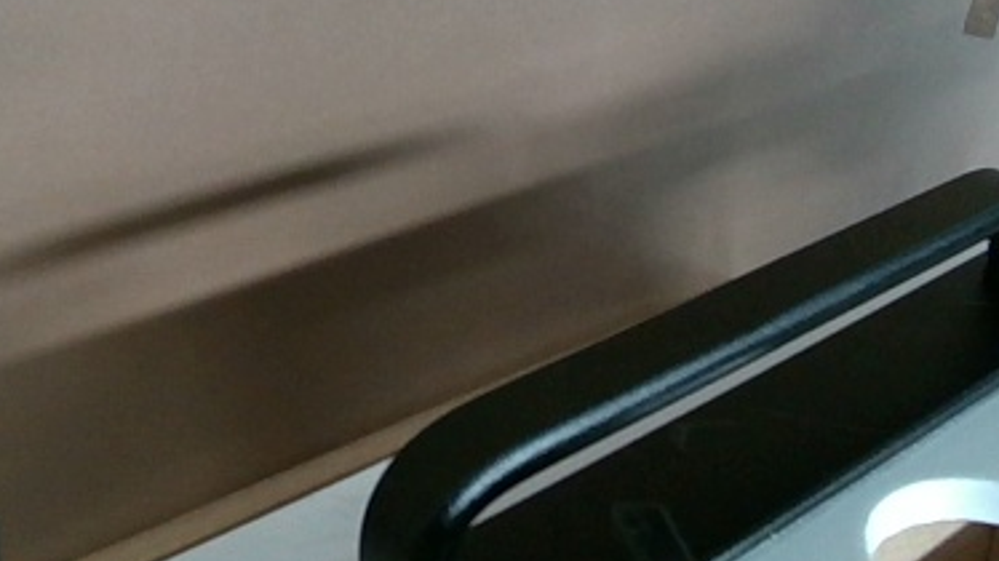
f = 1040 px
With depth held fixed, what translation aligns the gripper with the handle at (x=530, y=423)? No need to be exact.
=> Go 4cm right and 2cm up.
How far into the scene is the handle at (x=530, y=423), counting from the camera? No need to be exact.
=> Somewhere near 17cm.
